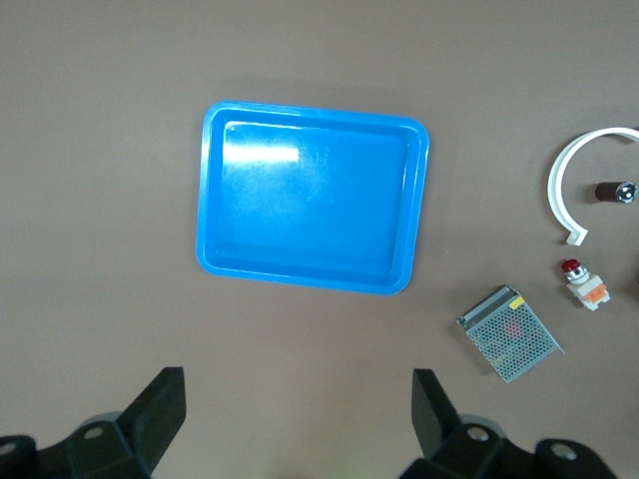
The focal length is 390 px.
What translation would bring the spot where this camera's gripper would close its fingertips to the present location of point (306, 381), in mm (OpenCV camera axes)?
(-18, 171, 490)

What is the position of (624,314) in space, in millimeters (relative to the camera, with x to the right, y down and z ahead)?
(482, 114, 613)

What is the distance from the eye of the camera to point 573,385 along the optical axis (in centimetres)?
63.4

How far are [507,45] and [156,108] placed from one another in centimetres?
53.6

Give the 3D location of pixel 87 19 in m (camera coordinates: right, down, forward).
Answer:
(-0.356, -0.340, 0.581)

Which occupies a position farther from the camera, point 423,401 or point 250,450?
point 250,450

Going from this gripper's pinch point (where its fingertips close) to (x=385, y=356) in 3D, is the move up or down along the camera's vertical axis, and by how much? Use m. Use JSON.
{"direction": "down", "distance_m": 0.125}

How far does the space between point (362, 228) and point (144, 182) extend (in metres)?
0.356

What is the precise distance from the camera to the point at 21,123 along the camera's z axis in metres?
0.609

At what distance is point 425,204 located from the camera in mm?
601

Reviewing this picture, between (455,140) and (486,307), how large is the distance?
0.863 feet

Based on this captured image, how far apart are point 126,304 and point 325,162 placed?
1.342 ft

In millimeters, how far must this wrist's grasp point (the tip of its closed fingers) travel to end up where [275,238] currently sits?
465

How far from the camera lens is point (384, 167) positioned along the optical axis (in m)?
0.594

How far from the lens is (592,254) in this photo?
1.972 ft

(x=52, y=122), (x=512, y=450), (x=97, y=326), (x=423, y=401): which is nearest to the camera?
(x=512, y=450)

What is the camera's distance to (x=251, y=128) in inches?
23.39

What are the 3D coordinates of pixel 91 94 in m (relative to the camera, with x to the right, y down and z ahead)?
(-0.360, -0.233, 0.597)

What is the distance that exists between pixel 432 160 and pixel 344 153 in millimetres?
135

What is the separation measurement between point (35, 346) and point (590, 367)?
939mm

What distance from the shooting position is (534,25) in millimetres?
554

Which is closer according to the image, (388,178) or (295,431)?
(388,178)

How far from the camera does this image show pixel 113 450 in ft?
0.315

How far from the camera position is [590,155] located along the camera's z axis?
0.578 m

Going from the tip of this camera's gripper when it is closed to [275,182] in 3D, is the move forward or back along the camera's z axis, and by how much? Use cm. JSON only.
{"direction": "forward", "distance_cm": 44.1}

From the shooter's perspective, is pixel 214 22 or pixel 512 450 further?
pixel 214 22

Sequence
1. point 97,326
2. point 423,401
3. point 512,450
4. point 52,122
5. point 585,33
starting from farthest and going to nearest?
point 97,326 → point 52,122 → point 585,33 → point 423,401 → point 512,450
